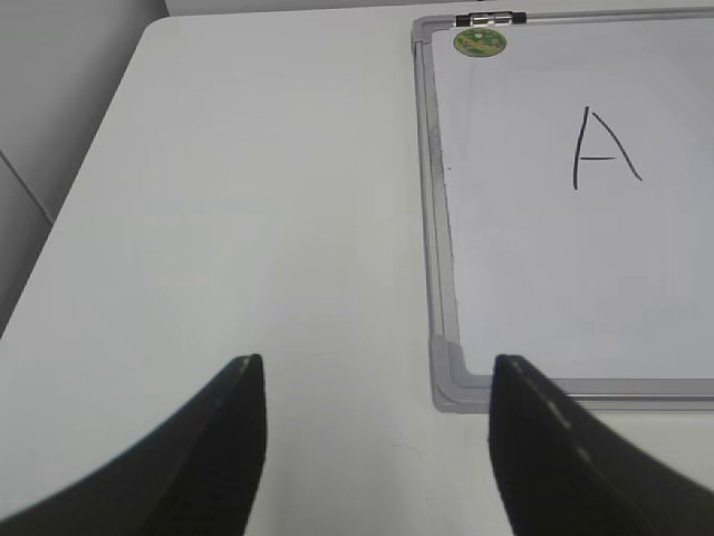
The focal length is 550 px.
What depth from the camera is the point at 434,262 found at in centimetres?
40.7

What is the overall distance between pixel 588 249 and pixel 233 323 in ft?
0.873

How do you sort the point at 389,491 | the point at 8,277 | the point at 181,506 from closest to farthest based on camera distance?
the point at 181,506
the point at 389,491
the point at 8,277

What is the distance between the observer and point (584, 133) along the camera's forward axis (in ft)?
1.630

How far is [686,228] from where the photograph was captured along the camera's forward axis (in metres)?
0.426

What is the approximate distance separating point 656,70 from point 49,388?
1.965 ft

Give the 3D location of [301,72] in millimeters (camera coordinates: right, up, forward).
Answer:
(-61, 187, 569)

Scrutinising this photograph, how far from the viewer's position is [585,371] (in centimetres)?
35.1

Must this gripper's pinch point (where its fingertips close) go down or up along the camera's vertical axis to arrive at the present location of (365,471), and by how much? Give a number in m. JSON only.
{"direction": "down", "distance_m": 0.093}

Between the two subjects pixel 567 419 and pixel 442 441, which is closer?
pixel 567 419

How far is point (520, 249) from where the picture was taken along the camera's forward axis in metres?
0.414

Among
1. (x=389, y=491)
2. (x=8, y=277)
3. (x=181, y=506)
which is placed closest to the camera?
(x=181, y=506)

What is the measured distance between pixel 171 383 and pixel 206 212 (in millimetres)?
149

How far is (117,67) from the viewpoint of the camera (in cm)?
62.9

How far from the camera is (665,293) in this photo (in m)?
0.389

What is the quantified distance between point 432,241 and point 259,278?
0.134 m

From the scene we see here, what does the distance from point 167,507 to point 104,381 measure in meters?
0.318

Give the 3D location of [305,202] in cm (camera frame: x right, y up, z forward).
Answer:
(-4.6, 4.1, 45.1)

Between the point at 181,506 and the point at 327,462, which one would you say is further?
the point at 327,462

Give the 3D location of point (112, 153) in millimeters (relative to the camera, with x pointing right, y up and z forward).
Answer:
(-220, 88, 488)

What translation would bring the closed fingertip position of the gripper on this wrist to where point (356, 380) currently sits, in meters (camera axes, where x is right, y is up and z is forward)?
(-0.005, -0.049, 0.230)

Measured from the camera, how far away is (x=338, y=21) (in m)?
0.633

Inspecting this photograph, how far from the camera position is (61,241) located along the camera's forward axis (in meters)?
0.423

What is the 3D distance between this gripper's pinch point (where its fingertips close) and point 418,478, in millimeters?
217

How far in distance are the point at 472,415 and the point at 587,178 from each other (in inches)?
9.40

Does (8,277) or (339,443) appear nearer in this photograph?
(339,443)

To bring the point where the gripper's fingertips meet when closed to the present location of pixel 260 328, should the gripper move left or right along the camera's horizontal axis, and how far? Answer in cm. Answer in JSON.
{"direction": "left", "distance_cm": 7.1}
